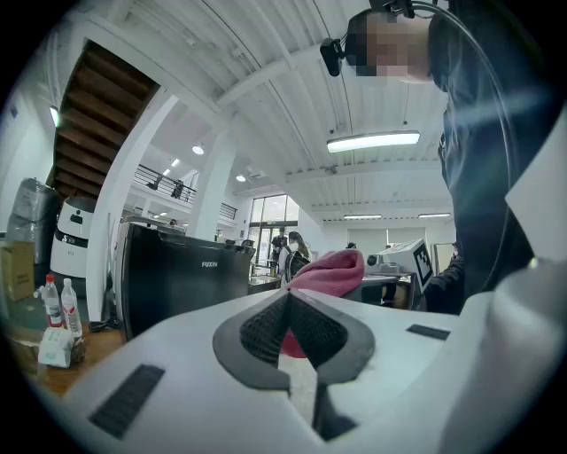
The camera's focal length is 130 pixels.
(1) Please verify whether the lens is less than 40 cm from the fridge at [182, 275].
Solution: Yes.
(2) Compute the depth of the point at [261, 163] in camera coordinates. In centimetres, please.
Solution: 215
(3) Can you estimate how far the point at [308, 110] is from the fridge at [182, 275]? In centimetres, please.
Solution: 197
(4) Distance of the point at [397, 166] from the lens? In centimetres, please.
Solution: 181
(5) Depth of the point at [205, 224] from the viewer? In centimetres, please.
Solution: 119
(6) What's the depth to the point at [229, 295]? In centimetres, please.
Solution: 41
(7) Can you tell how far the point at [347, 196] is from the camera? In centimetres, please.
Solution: 344
